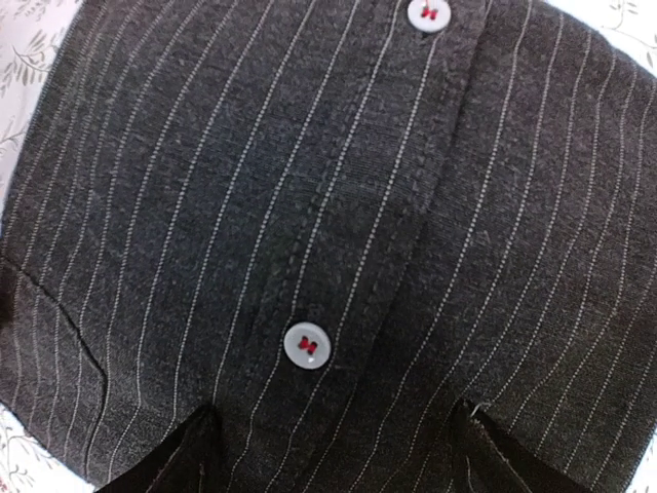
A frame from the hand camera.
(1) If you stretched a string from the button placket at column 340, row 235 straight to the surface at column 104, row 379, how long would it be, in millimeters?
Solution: They're about 88 millimeters apart.
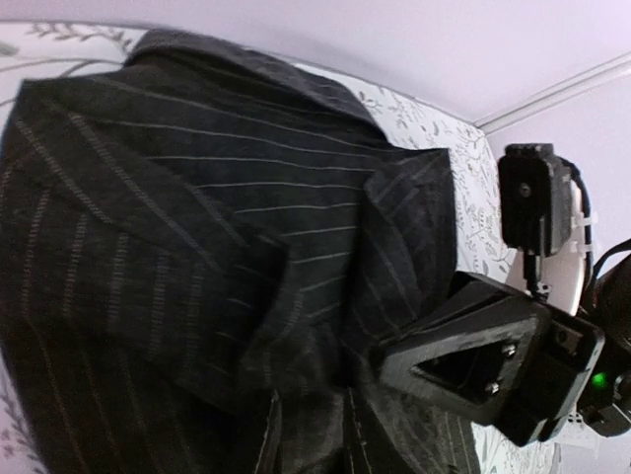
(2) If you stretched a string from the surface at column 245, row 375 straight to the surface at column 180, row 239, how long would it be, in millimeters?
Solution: They're about 45 millimeters apart.
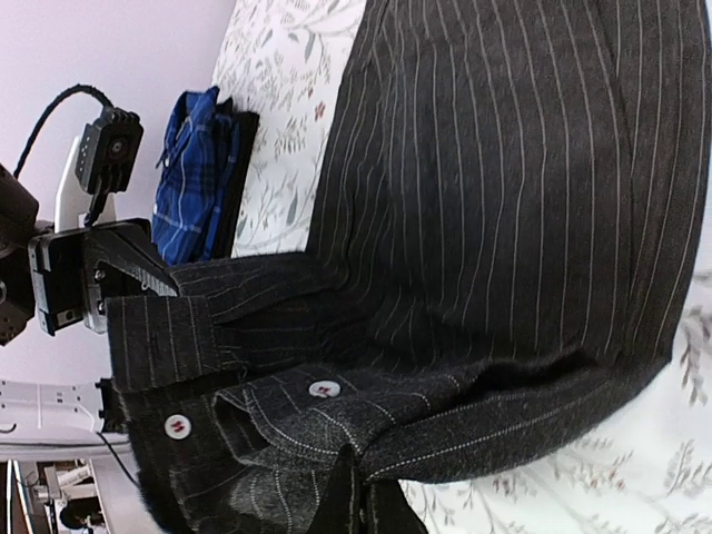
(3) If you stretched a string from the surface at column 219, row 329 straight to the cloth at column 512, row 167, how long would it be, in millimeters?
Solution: They're about 163 millimeters apart.
